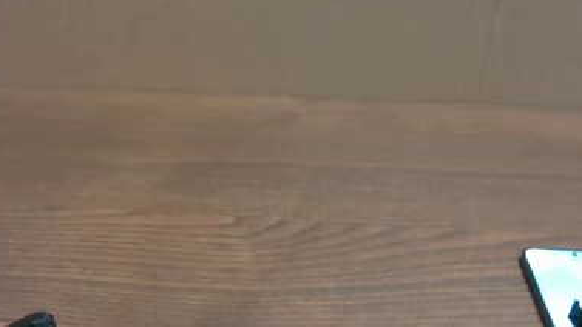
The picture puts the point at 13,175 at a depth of 47.0 cm.
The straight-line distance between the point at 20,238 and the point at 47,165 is 11.2 cm.
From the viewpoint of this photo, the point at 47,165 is 48.4 cm away.
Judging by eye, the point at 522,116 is 57.0 cm from the camera.
